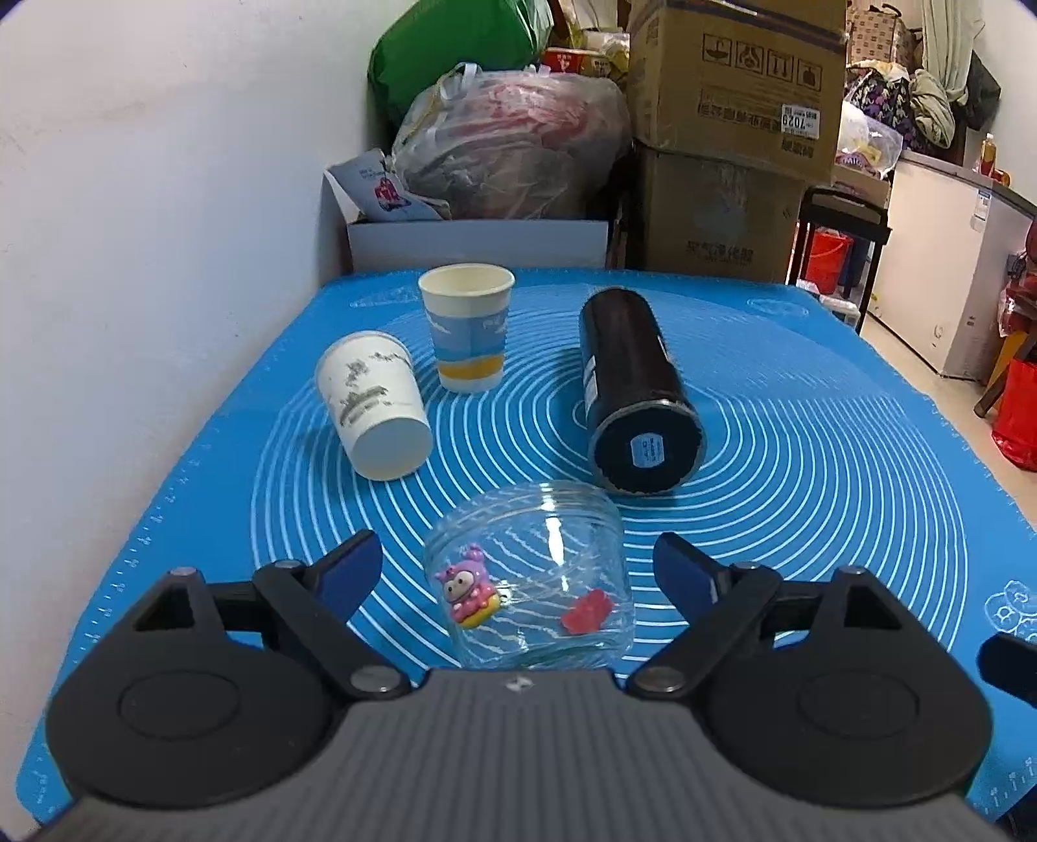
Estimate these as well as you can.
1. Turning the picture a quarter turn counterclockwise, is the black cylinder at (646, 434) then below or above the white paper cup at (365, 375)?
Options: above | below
above
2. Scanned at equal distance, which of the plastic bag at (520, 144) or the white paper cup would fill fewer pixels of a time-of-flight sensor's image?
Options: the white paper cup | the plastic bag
the white paper cup
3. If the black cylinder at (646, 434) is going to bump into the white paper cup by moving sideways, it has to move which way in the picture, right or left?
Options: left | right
left
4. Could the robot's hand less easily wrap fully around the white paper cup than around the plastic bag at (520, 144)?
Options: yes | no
no
